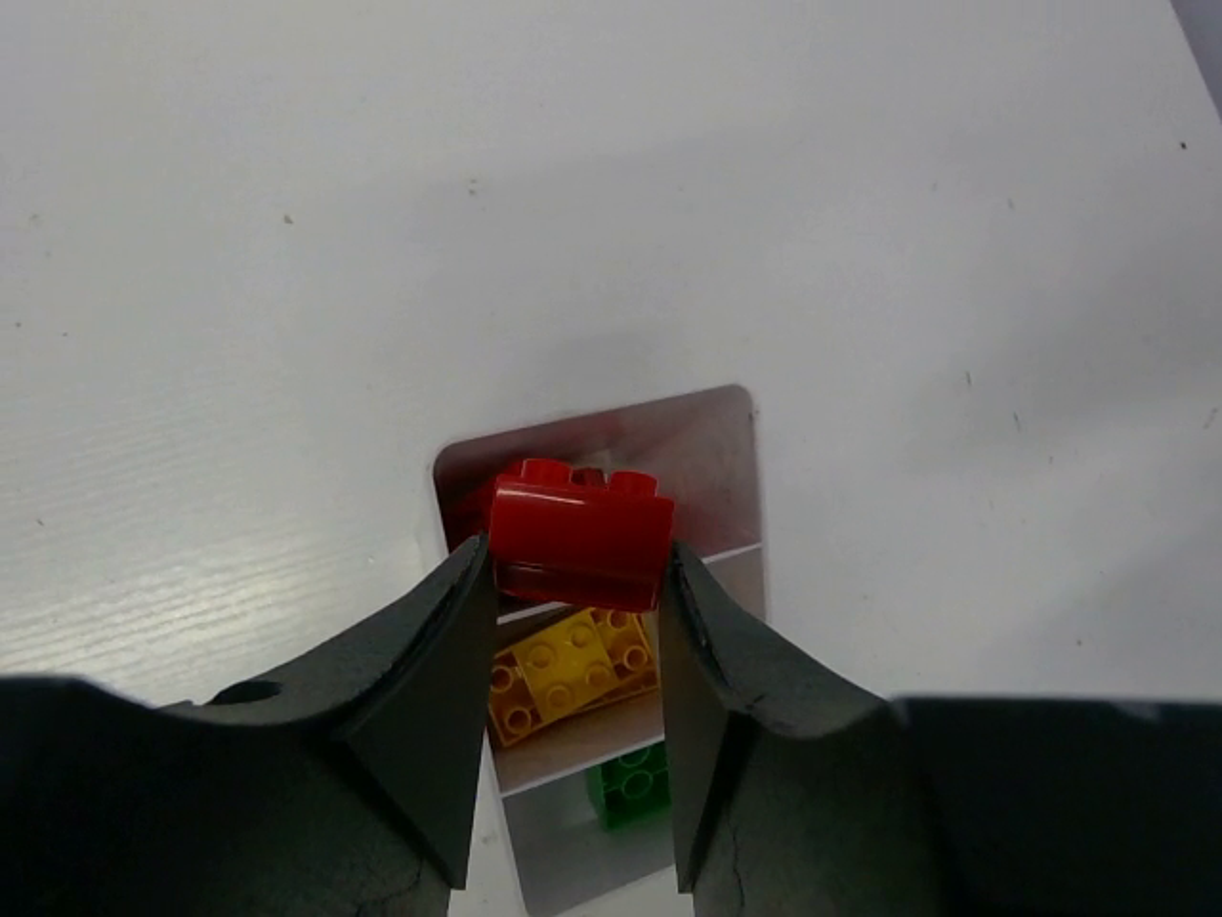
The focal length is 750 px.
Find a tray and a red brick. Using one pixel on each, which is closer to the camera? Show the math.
Tray: pixel (722, 455), depth ≈ 23.6 cm
Red brick: pixel (579, 532), depth ≈ 13.2 cm
Compare the depths: 13.2 < 23.6
Answer: red brick
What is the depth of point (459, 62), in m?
0.353
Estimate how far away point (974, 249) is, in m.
0.422
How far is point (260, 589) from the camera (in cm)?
28.9
